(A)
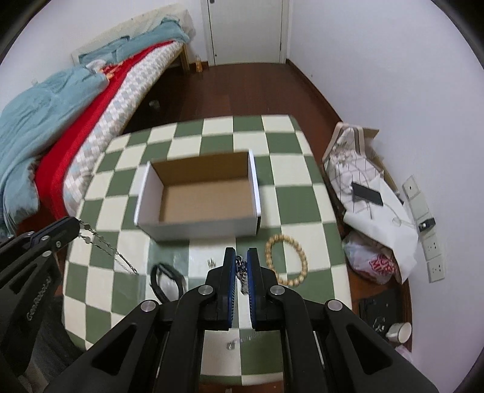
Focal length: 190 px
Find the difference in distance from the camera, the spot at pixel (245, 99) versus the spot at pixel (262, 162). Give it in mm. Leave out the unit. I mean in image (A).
907

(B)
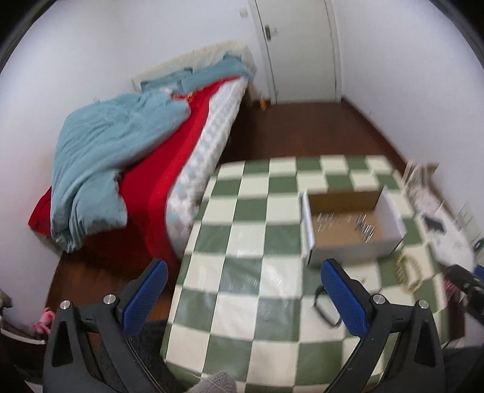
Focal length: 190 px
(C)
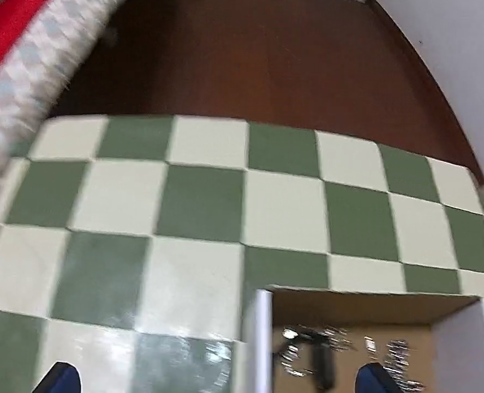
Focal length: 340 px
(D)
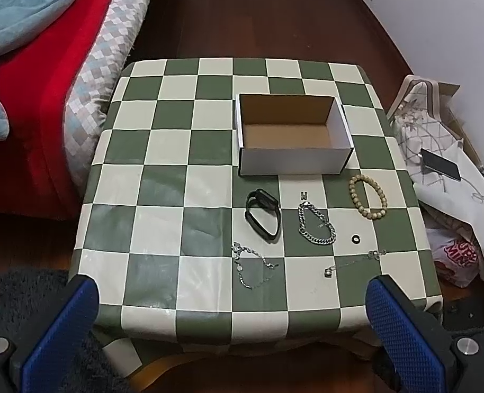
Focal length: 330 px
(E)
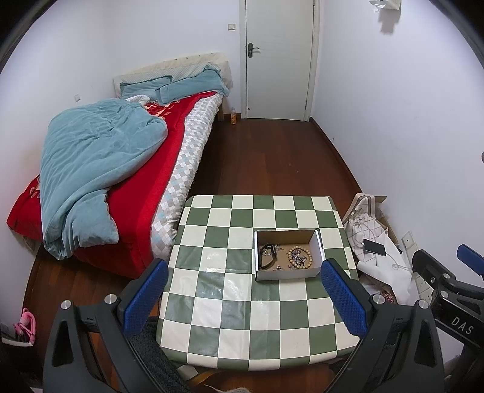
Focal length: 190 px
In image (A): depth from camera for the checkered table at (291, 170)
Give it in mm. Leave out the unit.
358

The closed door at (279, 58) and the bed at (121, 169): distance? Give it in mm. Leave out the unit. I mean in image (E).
2079

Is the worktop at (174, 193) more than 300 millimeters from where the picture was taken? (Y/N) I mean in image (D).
Y

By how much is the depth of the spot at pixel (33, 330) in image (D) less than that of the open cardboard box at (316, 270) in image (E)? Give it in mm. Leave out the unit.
361

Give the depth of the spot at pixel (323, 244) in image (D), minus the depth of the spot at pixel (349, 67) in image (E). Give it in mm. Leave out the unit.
-598

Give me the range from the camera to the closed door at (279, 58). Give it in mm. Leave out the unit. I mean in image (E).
1637

